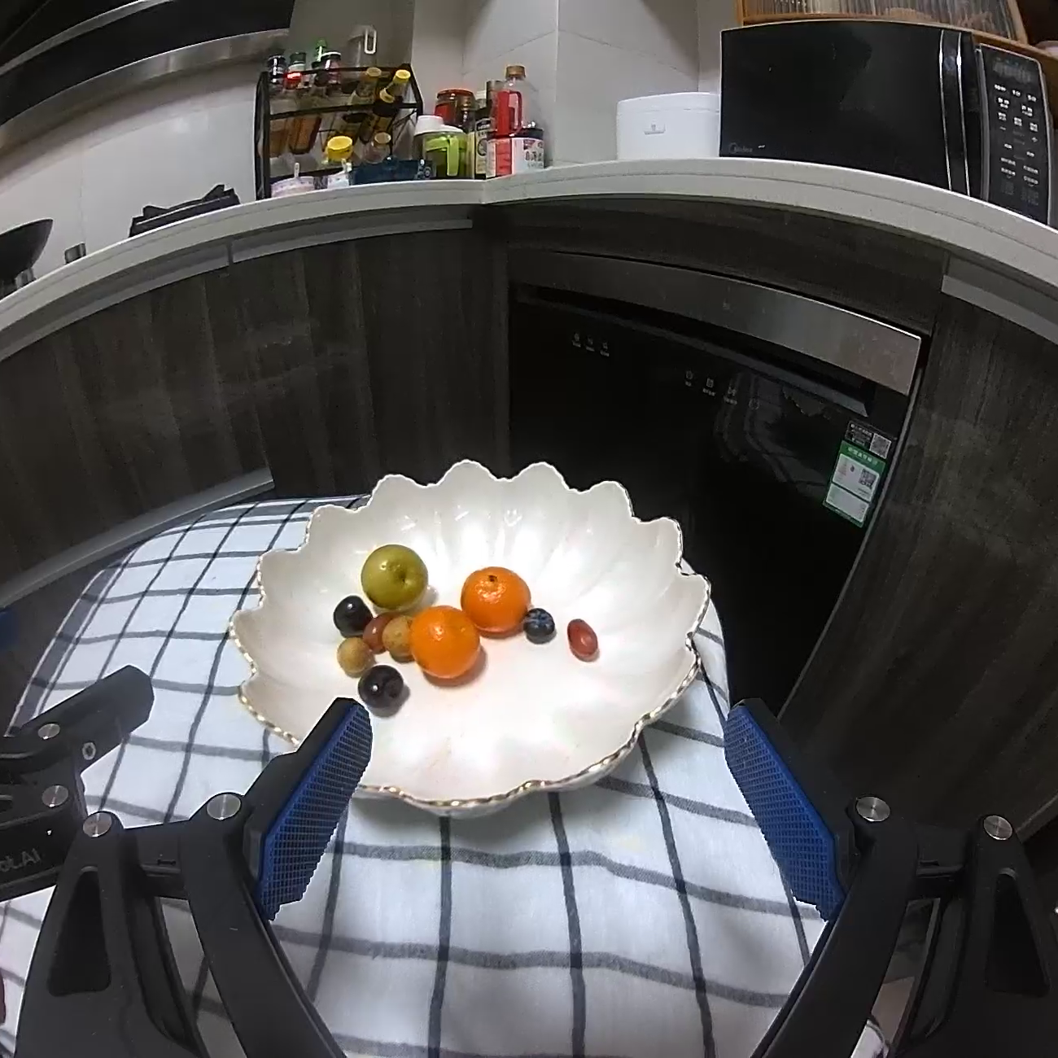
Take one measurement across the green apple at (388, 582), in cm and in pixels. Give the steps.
Physical size ~ 4.5 cm
Edge pixels: (371, 600), (417, 554)
Size in pixels = sqrt((417 - 371)**2 + (600 - 554)**2) = 65 px
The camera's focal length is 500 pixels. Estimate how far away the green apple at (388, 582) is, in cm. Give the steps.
Depth = focal length * physical size / size in pixels = 500 * 4.5 / 65 = 34.6 cm
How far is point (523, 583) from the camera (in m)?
0.333
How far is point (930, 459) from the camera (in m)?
0.301
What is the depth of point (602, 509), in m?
0.369
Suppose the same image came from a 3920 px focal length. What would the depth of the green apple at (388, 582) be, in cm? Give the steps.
Depth = focal length * physical size / size in pixels = 3920 * 4.5 / 65 = 271.4 cm
